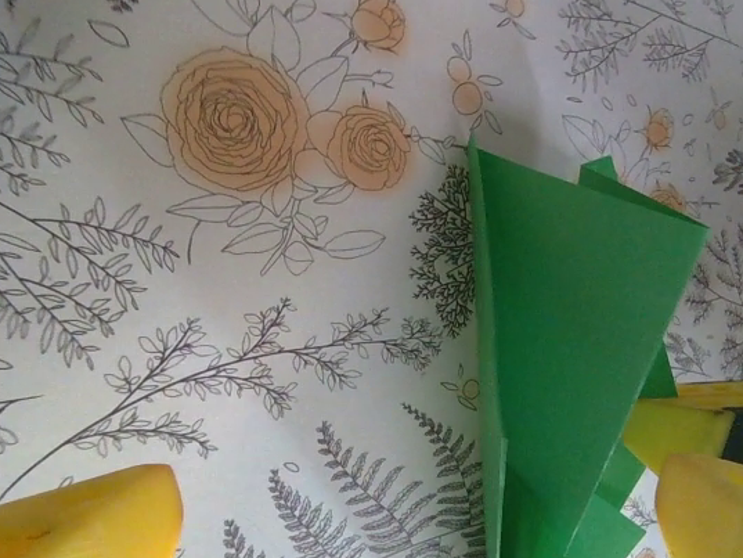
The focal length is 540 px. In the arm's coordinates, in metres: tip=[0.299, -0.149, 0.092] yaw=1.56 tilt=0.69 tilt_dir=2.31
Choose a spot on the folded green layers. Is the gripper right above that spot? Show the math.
Folded green layers: at (569, 316)
Going straight down, the gripper lands at: (282, 406)
Gap right in the image ~ 0.066 m
Gap up in the image ~ 0.026 m
Image right, in the arm's axes = (cos(yaw), sin(yaw)) = (cos(1.56), sin(1.56)) = (0.011, 1.000)
Image up, in the arm's axes = (-sin(yaw), cos(yaw)) = (-1.000, 0.011)
Move = gap right * image right + gap up * image up = 0.066 * (0.011, 1.000) + 0.026 * (-1.000, 0.011) = (-0.025, 0.066) m
New position = tip + move = (0.299, -0.149) + (-0.025, 0.066) = (0.274, -0.083) m
Length of the move = sqrt((-0.025)**2 + 0.066**2) = 0.071 m
Lined up (within 0.02 m)? 0.071 >= 0.02, so no
